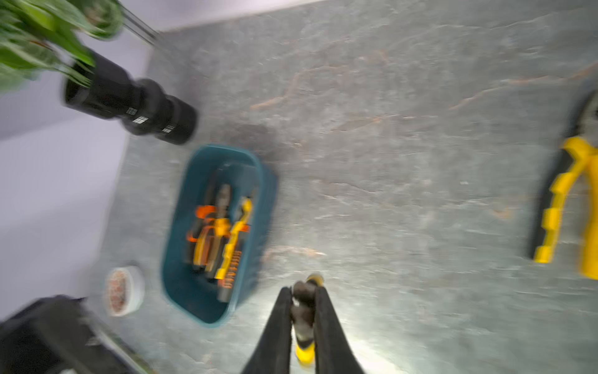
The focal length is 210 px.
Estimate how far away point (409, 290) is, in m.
0.263
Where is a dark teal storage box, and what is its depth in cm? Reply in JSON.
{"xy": [192, 292], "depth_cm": 35.4}
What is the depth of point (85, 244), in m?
0.553
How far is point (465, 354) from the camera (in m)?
0.233
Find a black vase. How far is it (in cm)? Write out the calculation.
Location: (150, 112)
Opposite edges: (122, 123), (141, 79)
Apparent size = √((141 - 122)² + (123 - 79)²) = 48 px
Real size ≈ 8.2 cm
Distance = focal length · real size / apparent size = 210 · 8.2 / 48 = 35.9 cm
